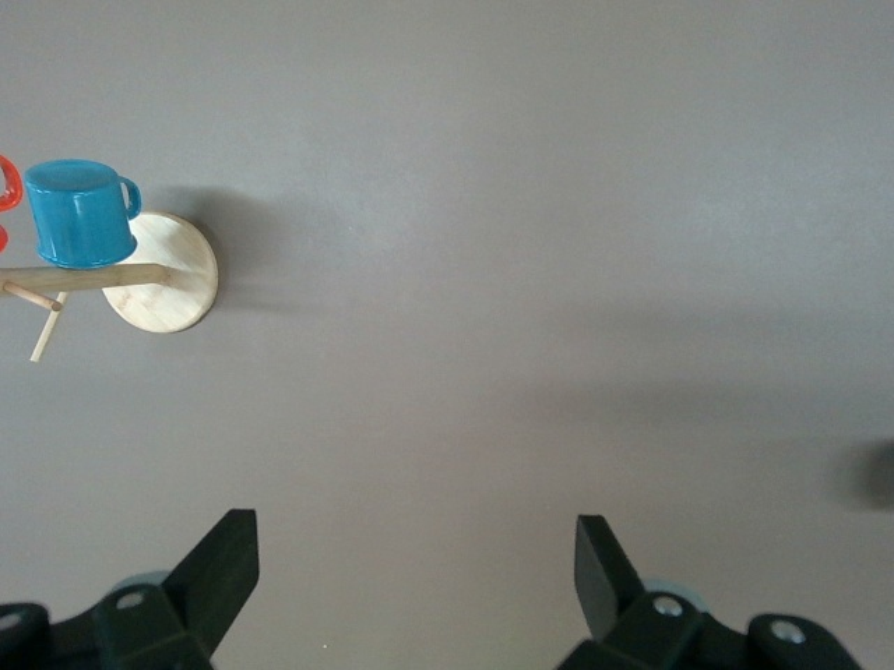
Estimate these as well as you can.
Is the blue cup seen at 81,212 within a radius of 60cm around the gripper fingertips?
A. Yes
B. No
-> A
